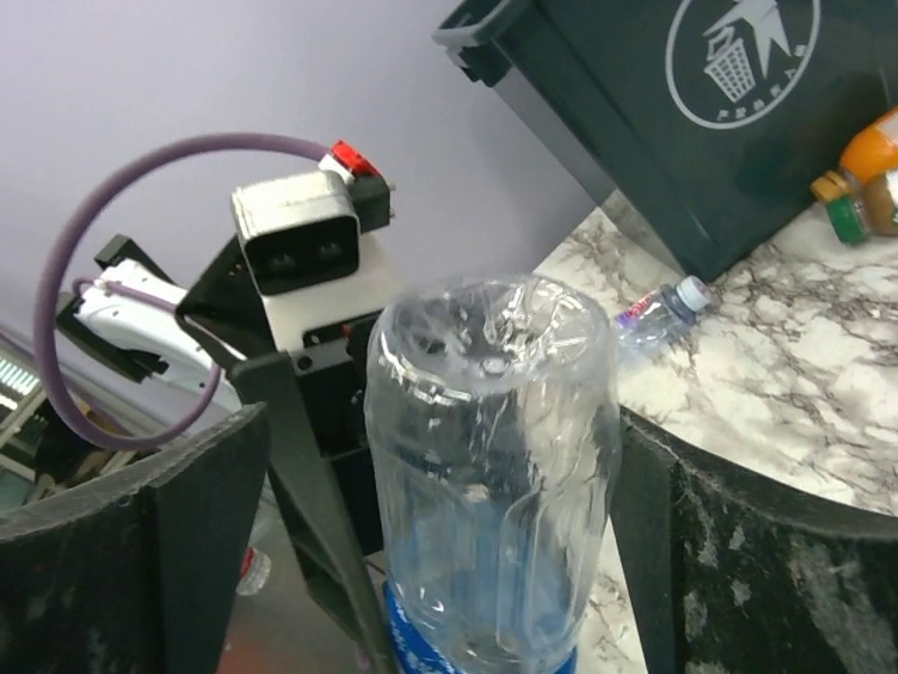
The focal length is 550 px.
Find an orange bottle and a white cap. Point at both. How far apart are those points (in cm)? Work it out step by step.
Orange bottle: pixel (872, 153), depth ~ 46.0 cm
White cap: pixel (693, 291), depth ~ 52.5 cm
Difference in the image plane ~ 16.7 cm
Depth difference = 52.5 - 46.0 = 6.5 cm
Distance = sqrt(difference in the image plane**2 + depth difference**2) = sqrt(16.7**2 + 6.5**2) = 17.9 cm
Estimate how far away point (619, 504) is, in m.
0.129
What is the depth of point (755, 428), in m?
0.436
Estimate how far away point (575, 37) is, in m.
0.410
